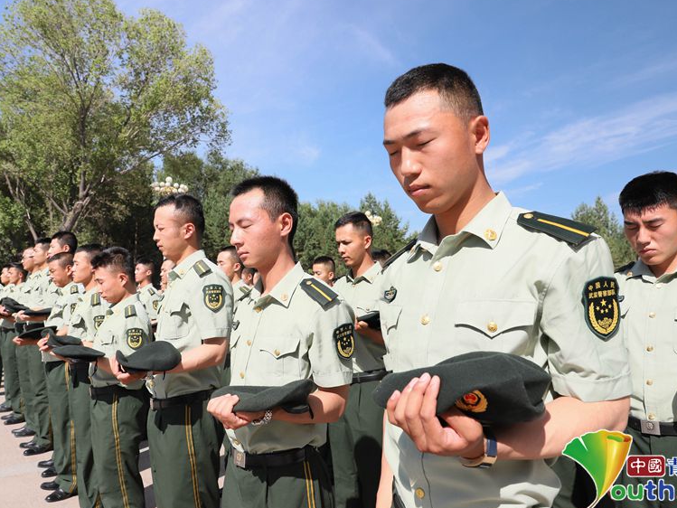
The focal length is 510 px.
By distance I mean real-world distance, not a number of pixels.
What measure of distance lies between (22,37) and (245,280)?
70.3ft

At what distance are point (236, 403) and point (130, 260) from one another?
287cm

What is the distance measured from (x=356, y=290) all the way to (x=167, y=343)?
255cm

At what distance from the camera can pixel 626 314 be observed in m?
3.08

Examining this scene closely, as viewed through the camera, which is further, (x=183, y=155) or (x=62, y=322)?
(x=183, y=155)

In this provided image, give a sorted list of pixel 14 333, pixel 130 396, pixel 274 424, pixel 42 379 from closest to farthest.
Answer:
pixel 274 424 < pixel 130 396 < pixel 42 379 < pixel 14 333

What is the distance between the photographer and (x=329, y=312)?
2443mm

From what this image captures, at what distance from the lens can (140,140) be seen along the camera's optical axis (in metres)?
25.3

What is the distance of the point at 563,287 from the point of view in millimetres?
1284

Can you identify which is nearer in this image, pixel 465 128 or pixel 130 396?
pixel 465 128

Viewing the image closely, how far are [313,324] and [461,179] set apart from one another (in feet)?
3.99

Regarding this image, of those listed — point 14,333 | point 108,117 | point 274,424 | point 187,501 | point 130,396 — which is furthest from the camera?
point 108,117

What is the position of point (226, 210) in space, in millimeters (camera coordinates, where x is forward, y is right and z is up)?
(30821, -6832, 2664)

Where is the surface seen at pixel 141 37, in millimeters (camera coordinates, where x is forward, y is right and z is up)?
(23669, -9235, 10136)

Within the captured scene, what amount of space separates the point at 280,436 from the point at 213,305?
1.21 meters

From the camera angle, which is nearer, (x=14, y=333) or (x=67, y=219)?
(x=14, y=333)

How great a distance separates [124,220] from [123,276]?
3104cm

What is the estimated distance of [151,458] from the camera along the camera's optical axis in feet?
11.0

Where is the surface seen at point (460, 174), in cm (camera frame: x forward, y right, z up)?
(142, 34, 22)

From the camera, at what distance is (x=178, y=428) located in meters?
3.33

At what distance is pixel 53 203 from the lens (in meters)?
25.6

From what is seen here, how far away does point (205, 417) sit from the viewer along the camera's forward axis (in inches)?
136

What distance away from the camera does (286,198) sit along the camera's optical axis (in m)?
2.74
